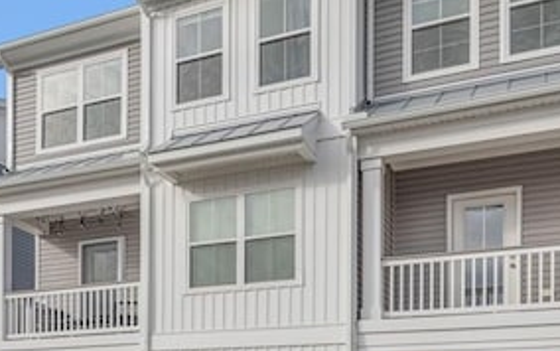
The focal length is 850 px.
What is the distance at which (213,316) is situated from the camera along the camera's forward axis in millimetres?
13074

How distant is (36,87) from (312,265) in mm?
6657

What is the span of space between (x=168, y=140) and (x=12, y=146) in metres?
3.84

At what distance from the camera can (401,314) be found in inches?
478

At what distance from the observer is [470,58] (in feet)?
42.1

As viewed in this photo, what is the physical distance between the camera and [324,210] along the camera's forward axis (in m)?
12.7

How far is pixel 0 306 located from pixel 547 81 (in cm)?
961

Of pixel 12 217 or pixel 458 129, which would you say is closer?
pixel 458 129

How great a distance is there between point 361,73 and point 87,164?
4.95m

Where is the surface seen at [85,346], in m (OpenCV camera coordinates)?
(-3.25, 2.86, 13.95)

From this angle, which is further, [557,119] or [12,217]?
[12,217]

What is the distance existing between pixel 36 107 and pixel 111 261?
128 inches

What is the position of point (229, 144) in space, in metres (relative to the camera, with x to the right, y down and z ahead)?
(-0.75, -0.45, 12.63)

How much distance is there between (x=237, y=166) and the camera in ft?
42.9

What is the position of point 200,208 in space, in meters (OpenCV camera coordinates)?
(-1.28, 0.52, 13.53)

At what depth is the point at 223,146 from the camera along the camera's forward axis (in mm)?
12661

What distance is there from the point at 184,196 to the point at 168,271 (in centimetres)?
123

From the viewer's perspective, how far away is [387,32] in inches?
526

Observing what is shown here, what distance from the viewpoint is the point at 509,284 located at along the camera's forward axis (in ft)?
40.3

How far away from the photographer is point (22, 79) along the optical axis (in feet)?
52.1

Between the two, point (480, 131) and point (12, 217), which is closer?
point (480, 131)
